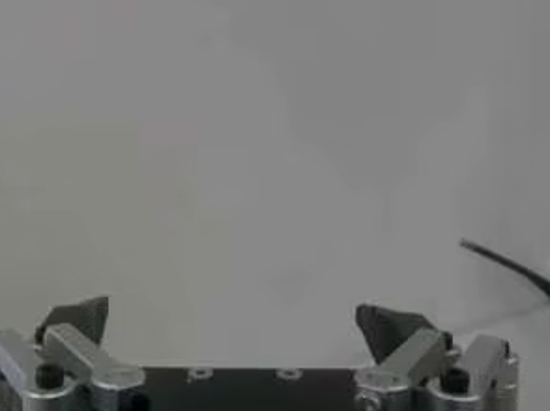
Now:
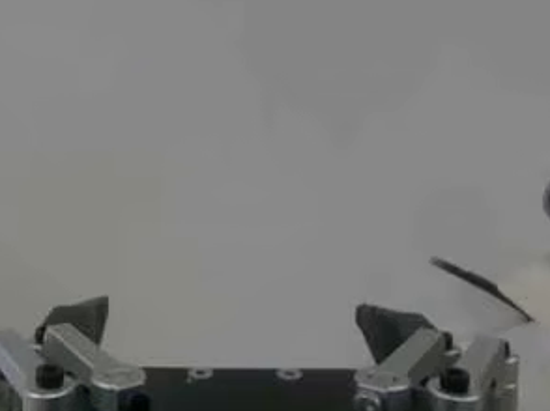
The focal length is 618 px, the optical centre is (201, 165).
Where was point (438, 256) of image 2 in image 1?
[467, 238]
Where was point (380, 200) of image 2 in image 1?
[408, 183]
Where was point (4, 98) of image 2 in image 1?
[28, 81]
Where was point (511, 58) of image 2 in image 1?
[541, 38]
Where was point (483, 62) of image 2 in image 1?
[513, 42]
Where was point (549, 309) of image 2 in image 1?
out of view
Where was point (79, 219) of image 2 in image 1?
[104, 203]
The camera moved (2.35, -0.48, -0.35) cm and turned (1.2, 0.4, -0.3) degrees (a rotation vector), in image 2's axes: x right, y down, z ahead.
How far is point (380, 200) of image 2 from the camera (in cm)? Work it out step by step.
In image 1: (408, 183)
Lens distortion: small
With the camera's turn undone = (408, 183) rotated by (-1.2, -0.4, 0.3) degrees = (403, 197)
Parallax in x = 403 - 380 = 23 px
Pixels from centre = 403 - 201 = 202 px
Depth = (focal length * move right - pixels from centre * move ahead) / parallax = (618 * 2.35 - 202 * (-0.35)) / 23 = (1452.3 - (-70.7)) / 23 = 1523 / 23 = 66.2 cm
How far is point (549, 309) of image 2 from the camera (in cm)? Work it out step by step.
In image 1: out of view, so can't triangulate
Depth by eye ≈ 31.1 cm
